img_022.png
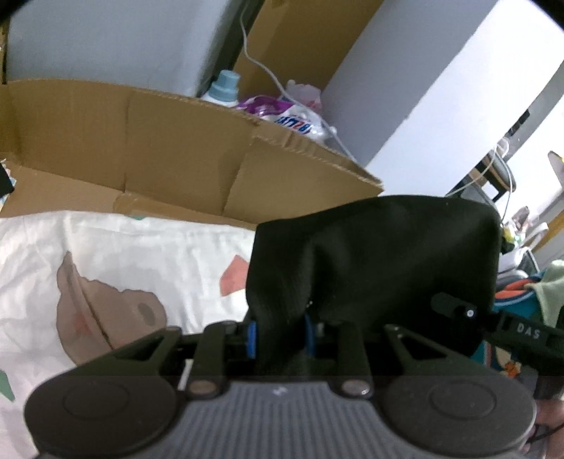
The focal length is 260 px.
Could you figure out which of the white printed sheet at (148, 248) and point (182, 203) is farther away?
point (182, 203)

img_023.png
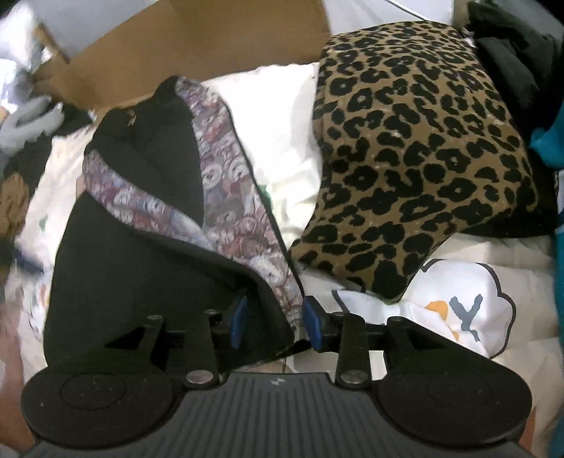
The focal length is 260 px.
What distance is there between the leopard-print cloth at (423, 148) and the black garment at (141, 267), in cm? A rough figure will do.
27

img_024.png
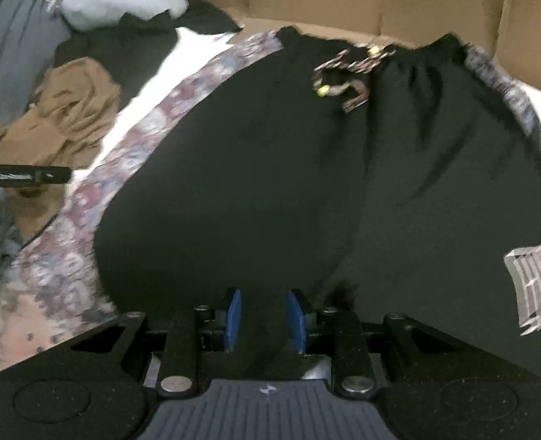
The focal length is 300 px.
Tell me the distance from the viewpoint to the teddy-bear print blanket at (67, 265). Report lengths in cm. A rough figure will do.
29

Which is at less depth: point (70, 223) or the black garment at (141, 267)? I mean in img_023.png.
black garment at (141, 267)

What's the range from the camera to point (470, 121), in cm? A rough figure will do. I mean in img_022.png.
34

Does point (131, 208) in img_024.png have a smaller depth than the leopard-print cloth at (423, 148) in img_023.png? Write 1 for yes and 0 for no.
0

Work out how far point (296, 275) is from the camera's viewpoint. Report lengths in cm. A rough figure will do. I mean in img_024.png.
24

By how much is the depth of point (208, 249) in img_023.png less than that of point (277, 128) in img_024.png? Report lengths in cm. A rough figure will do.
10

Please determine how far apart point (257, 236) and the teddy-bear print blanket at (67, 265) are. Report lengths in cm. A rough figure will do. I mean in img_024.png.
22

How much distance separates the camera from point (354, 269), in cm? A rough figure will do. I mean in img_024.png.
23

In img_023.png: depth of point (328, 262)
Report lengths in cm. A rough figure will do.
17

